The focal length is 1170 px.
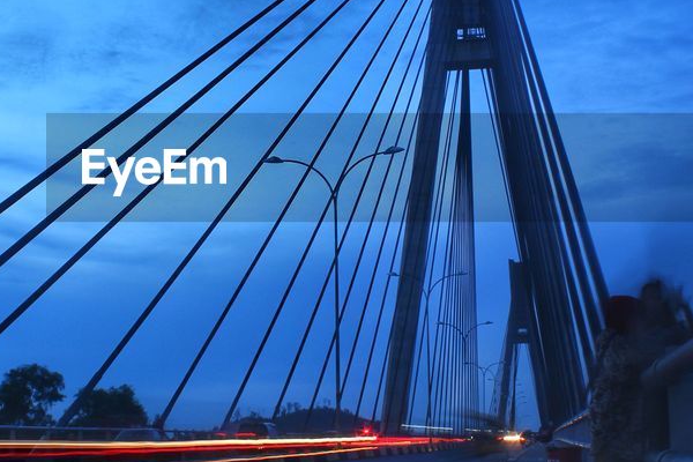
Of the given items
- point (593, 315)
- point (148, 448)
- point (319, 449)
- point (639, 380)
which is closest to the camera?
point (639, 380)

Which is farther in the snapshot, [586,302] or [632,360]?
[586,302]

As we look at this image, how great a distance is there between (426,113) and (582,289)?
12.9 m

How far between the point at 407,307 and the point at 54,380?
123 ft

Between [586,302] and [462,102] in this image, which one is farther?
[462,102]

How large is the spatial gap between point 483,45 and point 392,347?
1140 centimetres

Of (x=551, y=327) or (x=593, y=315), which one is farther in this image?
(x=551, y=327)

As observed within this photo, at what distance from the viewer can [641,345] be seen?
23.2ft

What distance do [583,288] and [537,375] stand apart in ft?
123

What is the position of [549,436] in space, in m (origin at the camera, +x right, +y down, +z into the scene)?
(5.56, 5.63, 33.24)

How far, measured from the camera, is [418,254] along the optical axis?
36.9 meters

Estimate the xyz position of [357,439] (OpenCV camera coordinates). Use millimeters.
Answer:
(356, 7360, 42179)

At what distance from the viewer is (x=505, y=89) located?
1144 inches

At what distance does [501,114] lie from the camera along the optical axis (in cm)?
3108

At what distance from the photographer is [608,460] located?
23.5 feet

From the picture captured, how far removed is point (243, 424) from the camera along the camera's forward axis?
1506 inches

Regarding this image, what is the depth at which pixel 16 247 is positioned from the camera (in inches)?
695

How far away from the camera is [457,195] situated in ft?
146

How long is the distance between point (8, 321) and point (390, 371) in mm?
25000

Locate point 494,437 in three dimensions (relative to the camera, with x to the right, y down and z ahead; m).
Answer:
(9.04, 12.61, 73.70)

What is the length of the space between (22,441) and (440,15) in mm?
17260

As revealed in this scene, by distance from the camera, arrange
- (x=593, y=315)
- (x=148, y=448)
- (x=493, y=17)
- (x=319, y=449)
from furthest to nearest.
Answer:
(x=319, y=449)
(x=493, y=17)
(x=148, y=448)
(x=593, y=315)

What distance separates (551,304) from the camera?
3108cm
